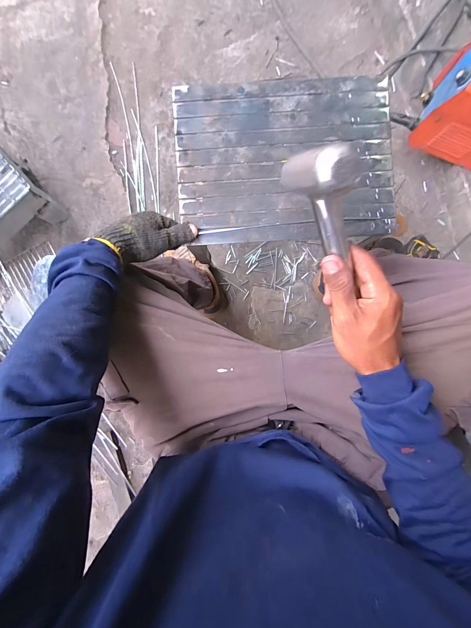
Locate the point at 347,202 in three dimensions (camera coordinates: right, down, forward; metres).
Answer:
(0.178, -0.177, 0.436)

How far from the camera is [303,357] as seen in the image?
408 millimetres

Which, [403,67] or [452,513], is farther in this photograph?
[403,67]

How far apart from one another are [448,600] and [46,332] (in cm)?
38.7

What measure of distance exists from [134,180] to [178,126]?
1.517 ft

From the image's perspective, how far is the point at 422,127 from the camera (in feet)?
2.178

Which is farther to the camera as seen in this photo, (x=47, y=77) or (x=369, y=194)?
(x=47, y=77)

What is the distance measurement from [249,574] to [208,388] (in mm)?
209

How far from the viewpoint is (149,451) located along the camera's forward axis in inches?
16.73

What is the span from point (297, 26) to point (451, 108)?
1.822 ft

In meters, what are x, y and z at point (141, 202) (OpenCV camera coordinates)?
(-0.287, -0.340, 0.838)

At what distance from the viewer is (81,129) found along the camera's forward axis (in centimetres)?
83.6

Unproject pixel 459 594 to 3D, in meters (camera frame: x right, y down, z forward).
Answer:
(0.171, 0.214, 0.210)

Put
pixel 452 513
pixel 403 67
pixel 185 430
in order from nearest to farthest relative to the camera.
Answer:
pixel 452 513 < pixel 185 430 < pixel 403 67

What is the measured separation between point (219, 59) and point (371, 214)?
0.763 metres

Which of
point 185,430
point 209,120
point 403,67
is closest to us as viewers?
point 185,430

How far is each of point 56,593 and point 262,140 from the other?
1.784 feet

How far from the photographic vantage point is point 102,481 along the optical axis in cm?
84.1

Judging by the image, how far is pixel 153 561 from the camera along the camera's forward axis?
190 mm

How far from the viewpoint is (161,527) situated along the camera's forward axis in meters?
0.214

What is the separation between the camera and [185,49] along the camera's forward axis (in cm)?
83.0

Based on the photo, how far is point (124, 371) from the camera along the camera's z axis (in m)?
0.376
